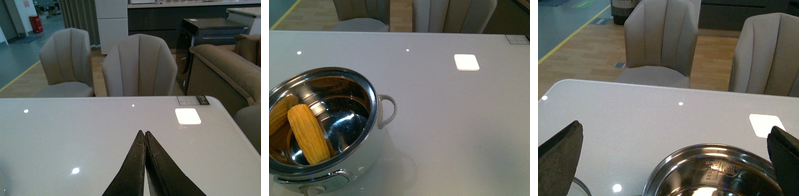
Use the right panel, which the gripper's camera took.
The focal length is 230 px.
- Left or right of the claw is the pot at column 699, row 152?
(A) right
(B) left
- (A) right
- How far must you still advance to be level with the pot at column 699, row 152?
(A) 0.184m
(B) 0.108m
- (A) 0.184m
